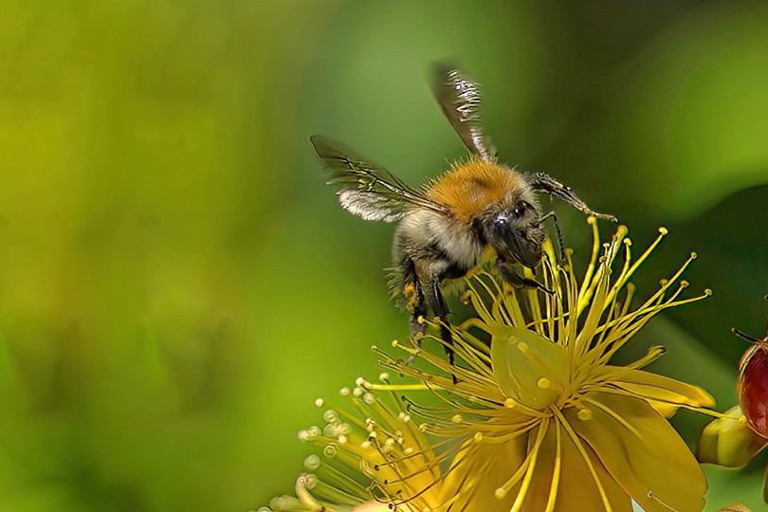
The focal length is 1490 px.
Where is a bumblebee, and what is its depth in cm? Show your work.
Location: (451, 209)
Edges: (313, 137), (539, 255)
Apparent size = √((539 - 313)² + (255 - 137)²) = 255 px
Physical size ≈ 2.3 cm
Distance = focal length × physical size / apparent size = 1490 × 2.3 / 255 = 13.4 cm
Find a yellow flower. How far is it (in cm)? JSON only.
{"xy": [564, 409], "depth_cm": 12.1}
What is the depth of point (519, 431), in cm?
11.9
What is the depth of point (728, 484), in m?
0.138
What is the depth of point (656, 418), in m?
0.116
